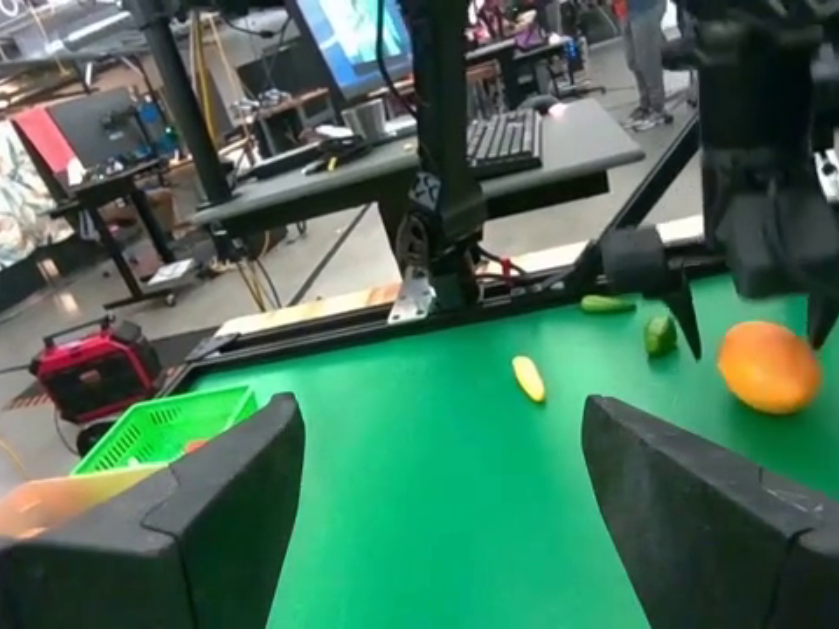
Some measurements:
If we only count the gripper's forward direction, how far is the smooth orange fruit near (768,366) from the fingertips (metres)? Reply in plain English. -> Close to 0.25 meters.
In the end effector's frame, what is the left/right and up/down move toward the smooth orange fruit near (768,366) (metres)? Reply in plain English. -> It's 0.24 meters right and 0.10 meters down.
